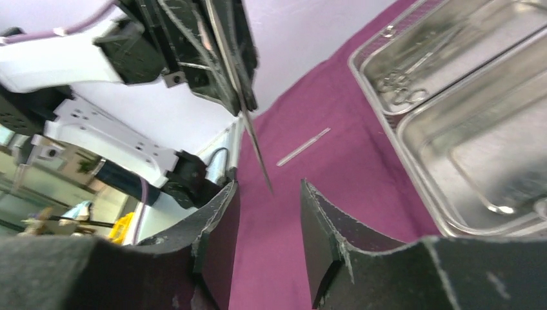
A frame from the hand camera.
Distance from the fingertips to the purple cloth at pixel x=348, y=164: 288 mm.
